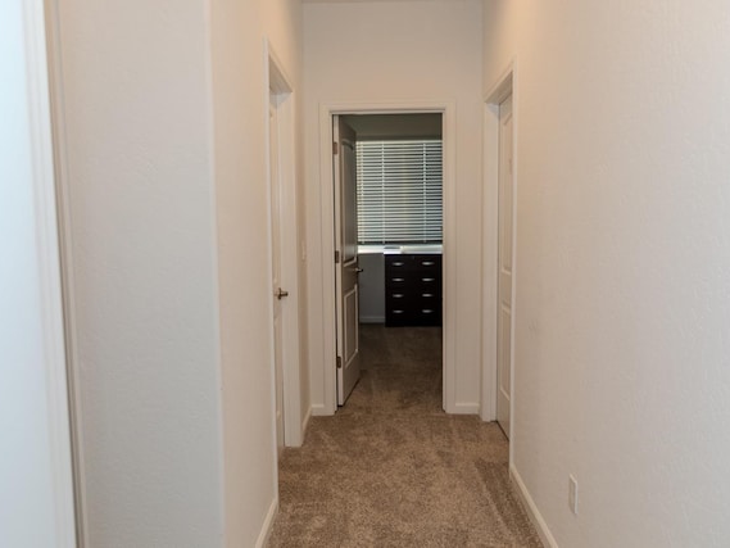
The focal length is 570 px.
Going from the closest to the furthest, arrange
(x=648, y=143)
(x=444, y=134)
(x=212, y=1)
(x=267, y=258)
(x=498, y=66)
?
(x=648, y=143) < (x=212, y=1) < (x=267, y=258) < (x=498, y=66) < (x=444, y=134)

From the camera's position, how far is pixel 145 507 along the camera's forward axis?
1744mm

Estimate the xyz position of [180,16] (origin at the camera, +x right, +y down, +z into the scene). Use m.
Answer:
(-0.52, -0.72, 1.61)

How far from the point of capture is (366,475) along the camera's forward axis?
2.96m

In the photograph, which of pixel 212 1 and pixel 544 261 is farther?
pixel 544 261

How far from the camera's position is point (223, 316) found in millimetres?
1769

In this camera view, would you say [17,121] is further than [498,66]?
No

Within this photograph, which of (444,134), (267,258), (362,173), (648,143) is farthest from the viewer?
(362,173)

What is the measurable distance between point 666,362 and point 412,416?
2.67 m

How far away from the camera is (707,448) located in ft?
3.76

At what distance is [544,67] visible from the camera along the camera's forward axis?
88.3 inches

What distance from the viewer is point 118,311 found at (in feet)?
5.57

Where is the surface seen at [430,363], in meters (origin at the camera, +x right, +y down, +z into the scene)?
(0.61, 0.83, 5.29)

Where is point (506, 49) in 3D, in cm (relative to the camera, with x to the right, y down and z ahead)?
(73, -116, 293)

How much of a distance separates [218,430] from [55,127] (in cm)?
96

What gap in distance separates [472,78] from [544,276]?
186cm

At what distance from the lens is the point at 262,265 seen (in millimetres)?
2325

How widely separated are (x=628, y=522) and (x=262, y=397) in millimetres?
1384

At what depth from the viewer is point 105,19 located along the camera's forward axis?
63.5 inches

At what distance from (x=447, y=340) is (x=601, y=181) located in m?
2.26

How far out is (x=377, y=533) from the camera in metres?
2.41

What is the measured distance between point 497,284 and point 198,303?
233cm

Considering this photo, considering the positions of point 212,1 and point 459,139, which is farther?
point 459,139
